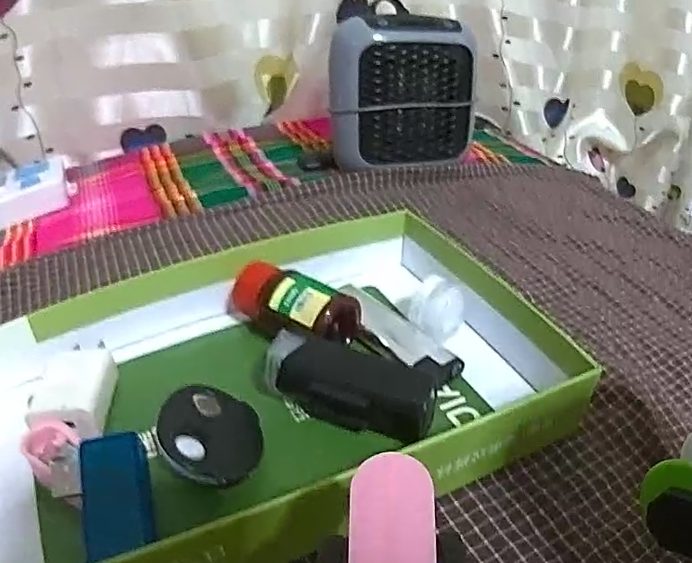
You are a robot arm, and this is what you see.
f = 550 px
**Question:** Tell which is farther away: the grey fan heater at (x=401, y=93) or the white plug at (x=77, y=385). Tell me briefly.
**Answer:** The grey fan heater is farther.

